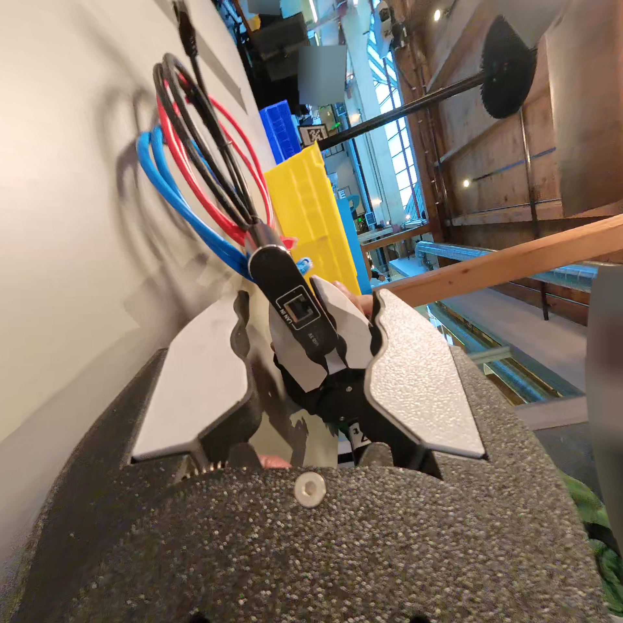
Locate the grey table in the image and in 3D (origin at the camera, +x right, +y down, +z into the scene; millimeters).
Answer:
(67, 168), at (-106, -62, 114)

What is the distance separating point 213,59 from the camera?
36.7 cm

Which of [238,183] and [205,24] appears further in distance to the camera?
[205,24]

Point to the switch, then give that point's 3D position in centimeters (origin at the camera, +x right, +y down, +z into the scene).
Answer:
[293, 310], at (-1.0, -0.1, 13.8)

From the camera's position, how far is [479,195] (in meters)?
4.642

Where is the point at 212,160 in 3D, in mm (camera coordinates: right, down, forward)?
(-50, -77, 133)

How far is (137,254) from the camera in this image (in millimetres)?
138

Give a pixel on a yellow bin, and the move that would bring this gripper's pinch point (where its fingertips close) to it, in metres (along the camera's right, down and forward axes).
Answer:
(310, 215), offset (-0.002, -0.156, 0.310)

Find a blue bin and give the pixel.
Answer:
(279, 135)

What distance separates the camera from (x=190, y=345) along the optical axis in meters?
0.090

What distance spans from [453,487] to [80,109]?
0.211 meters

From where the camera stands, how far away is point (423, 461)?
0.204 feet

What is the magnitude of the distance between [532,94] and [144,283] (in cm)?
445.7

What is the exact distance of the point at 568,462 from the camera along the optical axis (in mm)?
1707

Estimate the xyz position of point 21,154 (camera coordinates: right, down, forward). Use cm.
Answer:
(-10.9, -5.9, 9.8)

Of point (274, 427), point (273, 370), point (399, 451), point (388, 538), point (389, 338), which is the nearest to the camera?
point (388, 538)

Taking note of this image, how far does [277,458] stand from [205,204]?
19.7cm

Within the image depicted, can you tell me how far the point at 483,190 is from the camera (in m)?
4.480

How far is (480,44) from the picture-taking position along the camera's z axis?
11.725ft

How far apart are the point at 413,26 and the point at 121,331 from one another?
275.20 inches

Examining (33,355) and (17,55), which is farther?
(17,55)
